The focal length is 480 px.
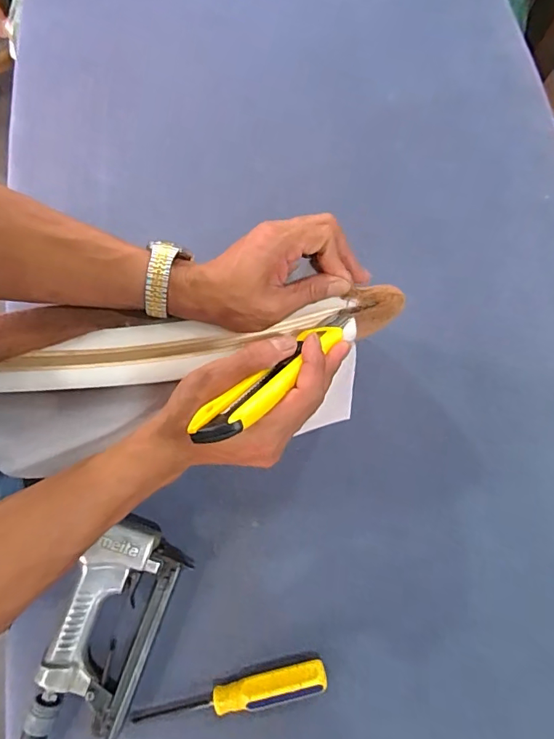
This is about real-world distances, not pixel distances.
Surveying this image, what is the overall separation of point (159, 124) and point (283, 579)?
643 mm

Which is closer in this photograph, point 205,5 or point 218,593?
point 218,593

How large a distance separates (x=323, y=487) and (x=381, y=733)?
24.4cm

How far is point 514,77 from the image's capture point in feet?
2.206

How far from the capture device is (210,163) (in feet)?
2.250

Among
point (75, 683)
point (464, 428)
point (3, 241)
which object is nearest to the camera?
point (3, 241)

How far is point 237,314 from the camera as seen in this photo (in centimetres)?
36.1

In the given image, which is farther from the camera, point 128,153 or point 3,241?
point 128,153

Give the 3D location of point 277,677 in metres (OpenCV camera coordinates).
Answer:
(0.000, 0.308, 0.477)

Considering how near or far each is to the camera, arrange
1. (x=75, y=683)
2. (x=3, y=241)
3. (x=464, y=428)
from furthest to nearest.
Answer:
(x=464, y=428), (x=75, y=683), (x=3, y=241)

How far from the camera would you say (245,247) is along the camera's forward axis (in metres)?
0.347

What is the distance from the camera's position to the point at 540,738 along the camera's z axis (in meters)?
0.485

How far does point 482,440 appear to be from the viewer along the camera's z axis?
22.19 inches

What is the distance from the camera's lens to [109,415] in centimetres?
41.2

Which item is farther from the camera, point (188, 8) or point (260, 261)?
point (188, 8)

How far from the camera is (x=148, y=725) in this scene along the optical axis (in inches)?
19.05

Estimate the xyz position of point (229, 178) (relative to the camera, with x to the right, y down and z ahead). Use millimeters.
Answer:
(-68, -272, 680)

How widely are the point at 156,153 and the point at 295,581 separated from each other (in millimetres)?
604

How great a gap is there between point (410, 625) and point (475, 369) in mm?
302

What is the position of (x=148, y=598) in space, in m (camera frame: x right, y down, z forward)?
(-0.137, 0.243, 0.506)

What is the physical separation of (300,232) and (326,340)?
0.081 metres

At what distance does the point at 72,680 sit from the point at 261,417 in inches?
14.75

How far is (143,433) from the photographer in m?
0.327
